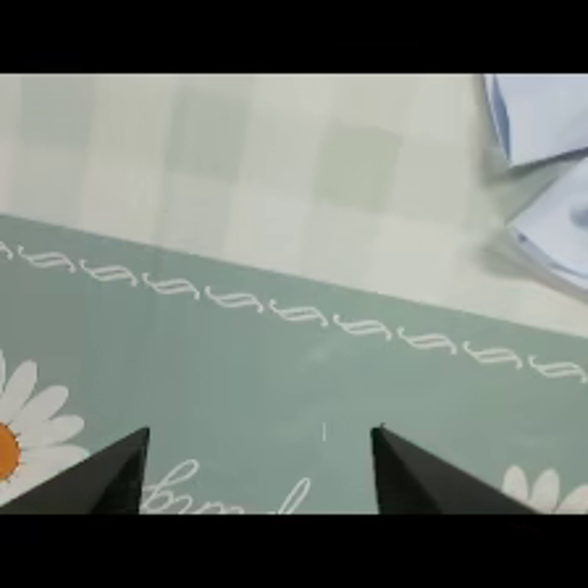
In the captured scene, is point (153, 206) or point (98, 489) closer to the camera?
point (98, 489)

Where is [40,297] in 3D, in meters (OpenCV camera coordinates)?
(-0.121, -0.017, 0.339)

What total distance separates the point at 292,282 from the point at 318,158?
0.07 metres

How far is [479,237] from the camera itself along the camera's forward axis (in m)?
0.31

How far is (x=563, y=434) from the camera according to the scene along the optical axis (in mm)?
329

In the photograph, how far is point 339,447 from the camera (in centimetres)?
34.0

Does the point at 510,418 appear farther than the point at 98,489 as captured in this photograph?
Yes

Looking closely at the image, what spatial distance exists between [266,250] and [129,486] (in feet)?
0.59

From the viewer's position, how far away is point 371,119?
1.006ft

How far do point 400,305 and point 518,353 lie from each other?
6.8cm

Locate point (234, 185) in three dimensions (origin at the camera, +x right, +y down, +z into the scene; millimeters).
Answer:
(-11, -75, 319)

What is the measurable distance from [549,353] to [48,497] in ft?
0.91

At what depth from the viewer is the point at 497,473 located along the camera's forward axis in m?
0.34

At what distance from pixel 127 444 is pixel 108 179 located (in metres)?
0.19

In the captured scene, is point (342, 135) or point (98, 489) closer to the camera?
point (98, 489)

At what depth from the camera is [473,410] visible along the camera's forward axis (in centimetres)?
33.1

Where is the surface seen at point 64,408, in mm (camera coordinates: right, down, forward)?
(-111, 47, 351)

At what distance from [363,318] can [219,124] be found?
128 mm

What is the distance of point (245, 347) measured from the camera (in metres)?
0.34

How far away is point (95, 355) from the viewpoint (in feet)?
1.13

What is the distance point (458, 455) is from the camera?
0.34 m
